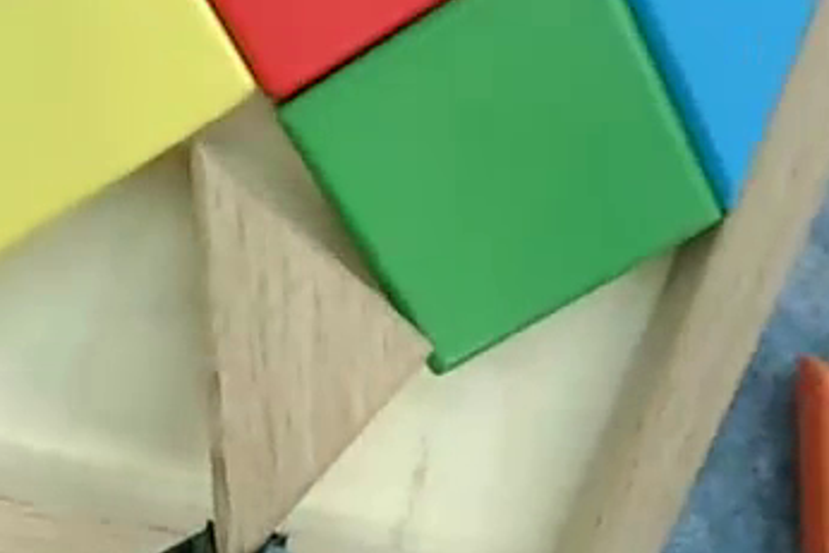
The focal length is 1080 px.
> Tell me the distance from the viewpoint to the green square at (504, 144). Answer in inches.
4.5
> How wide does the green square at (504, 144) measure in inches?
1.4
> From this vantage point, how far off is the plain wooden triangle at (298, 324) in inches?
4.7
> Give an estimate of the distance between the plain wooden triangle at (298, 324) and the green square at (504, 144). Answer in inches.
1.1
